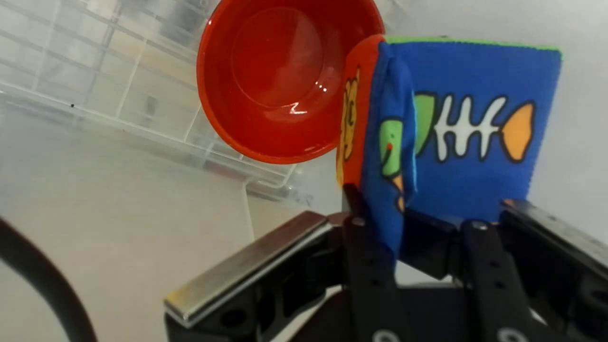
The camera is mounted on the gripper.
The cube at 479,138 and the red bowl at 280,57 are 215mm apart.
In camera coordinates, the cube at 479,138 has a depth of 132mm.
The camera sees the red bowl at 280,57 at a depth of 307mm.
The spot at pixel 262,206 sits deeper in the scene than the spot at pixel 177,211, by 79mm.
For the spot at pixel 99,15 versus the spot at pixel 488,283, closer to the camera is the spot at pixel 488,283.
